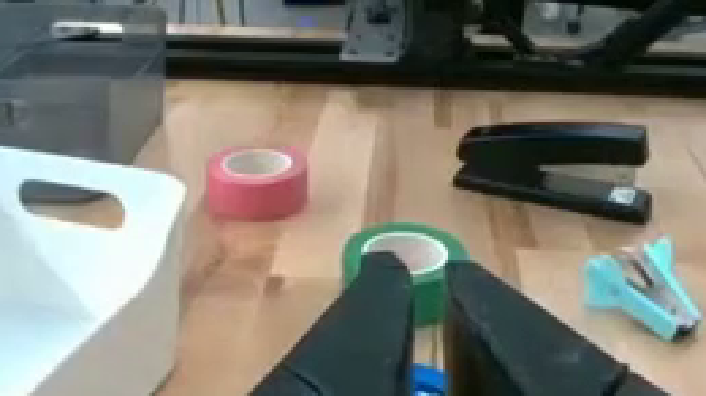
Q: gripper aperture needed for the tape near 259,177? I need it in cm.
A: 5.9 centimeters
Q: Estimate the real-world distance between the stapler near 506,153 and the tape near 259,177. I need it in cm.
A: 15.9 centimeters
Q: How far is the tape near 259,177 from me, looking through this camera? I need it in cm.
A: 52.8 centimeters
